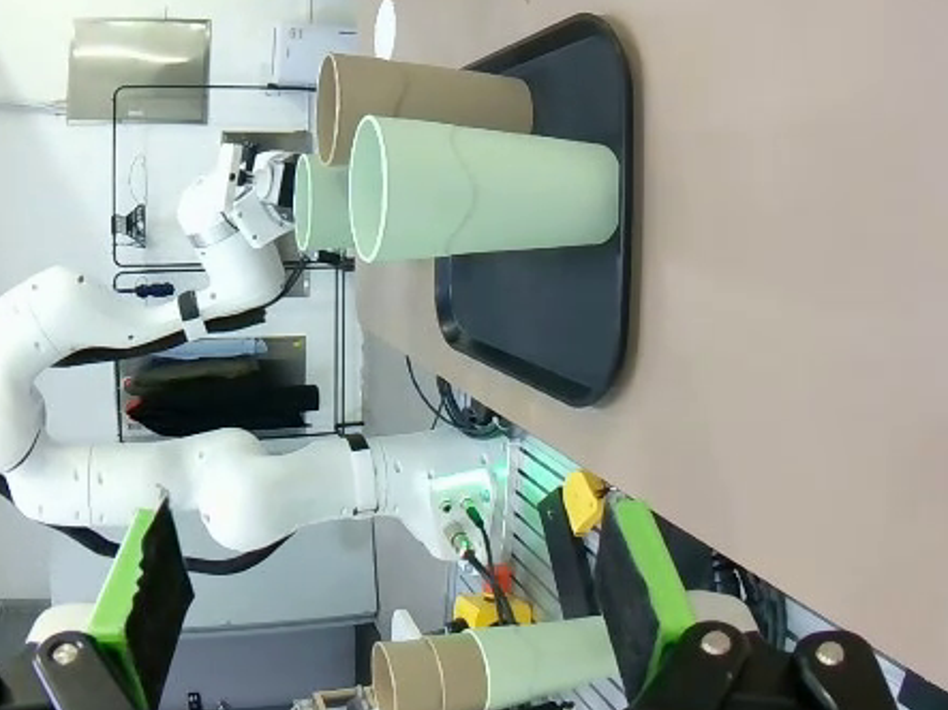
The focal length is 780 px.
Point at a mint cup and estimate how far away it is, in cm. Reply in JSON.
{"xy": [439, 189], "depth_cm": 42.4}
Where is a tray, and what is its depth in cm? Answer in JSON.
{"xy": [538, 315], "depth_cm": 58.6}
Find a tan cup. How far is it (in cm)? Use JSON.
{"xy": [358, 86], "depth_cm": 53.8}
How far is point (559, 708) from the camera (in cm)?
67.6
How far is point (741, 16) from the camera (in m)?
0.349
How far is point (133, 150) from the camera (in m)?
4.121
